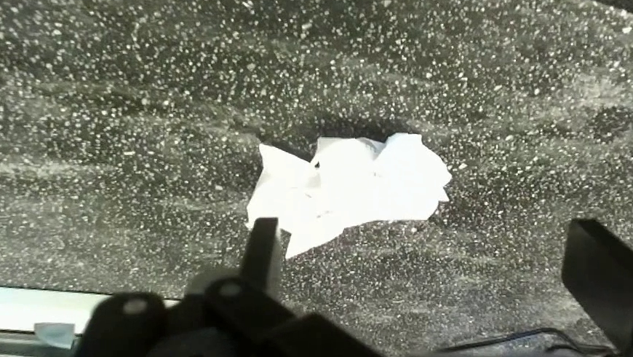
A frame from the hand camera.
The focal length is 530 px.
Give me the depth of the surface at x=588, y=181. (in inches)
Somewhere near 16.0 inches.
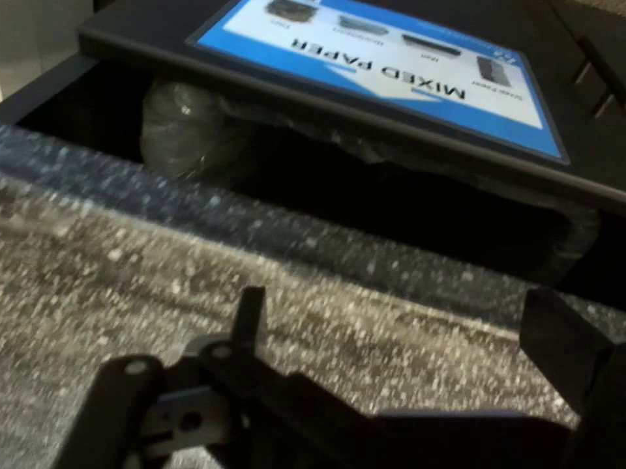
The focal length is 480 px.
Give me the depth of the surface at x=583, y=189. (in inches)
Somewhere near 13.6 inches.
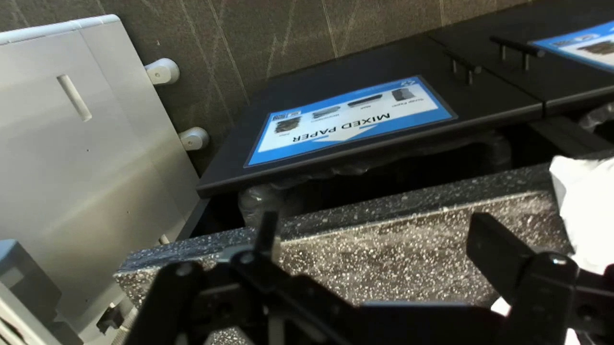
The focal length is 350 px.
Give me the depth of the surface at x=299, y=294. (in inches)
Somewhere near 3.5 inches.
